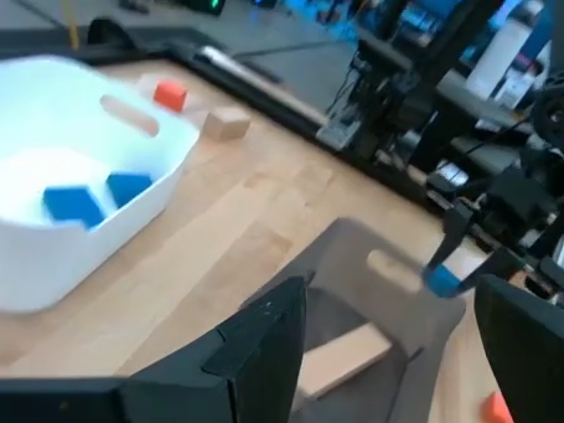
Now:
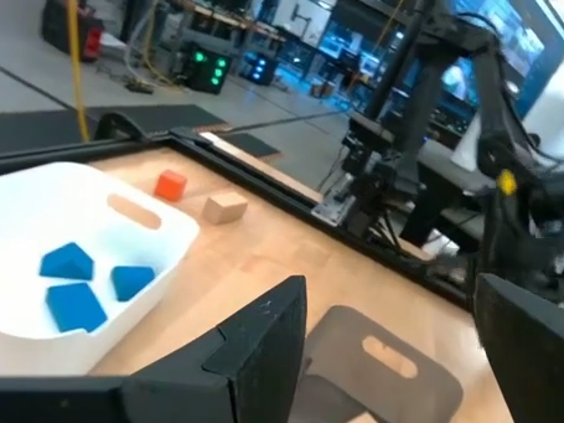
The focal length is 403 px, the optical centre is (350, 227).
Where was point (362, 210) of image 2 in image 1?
[371, 130]
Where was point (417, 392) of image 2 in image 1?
[420, 306]
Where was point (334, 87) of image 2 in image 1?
[341, 12]
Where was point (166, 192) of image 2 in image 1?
[165, 104]
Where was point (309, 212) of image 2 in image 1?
[314, 133]
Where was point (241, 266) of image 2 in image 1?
[244, 181]
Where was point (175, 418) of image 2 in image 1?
on the gripper
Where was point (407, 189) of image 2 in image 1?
[418, 115]
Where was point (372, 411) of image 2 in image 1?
[375, 322]
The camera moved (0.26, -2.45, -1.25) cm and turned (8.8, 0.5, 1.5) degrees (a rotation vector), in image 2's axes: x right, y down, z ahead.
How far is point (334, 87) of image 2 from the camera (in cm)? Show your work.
Same point in image 1: (341, 12)
Lens distortion: small
Without the rotation = (341, 12) rotated by (-8.8, -0.5, -1.5) degrees = (334, 86)
Shift in y = 86 - 87 = -1 px, too small to triangulate
Estimated depth ≈ 506.2 cm
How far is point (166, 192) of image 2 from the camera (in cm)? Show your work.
Same point in image 1: (165, 104)
Lens distortion: small
Without the rotation = (165, 104) rotated by (-8.8, -0.5, -1.5) degrees = (165, 173)
Shift in y = 173 - 192 = -19 px
Pixels from centre = 173 - 227 = -54 px
Depth = (focal length * move down - pixels from centre * move ahead) / shift = (403 * (-2.45) - (-54) * (-1.25)) / (-19) = (-987.35 - 67.5) / (-19) = -1054.85 / (-19) = 55.5 cm
